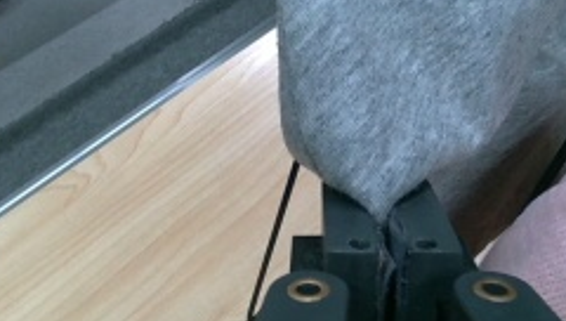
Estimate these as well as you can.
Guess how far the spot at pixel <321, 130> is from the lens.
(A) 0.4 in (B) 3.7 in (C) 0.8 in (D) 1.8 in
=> (B)
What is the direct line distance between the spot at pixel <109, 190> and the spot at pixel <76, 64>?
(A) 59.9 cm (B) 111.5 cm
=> (B)
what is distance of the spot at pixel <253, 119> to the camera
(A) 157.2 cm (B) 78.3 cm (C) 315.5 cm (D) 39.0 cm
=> (D)
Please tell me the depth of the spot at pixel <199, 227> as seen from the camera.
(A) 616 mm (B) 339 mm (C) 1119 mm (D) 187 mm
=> (B)
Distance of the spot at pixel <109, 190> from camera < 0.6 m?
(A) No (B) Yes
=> (B)
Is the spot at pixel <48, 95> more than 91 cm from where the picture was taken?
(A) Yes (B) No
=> (A)
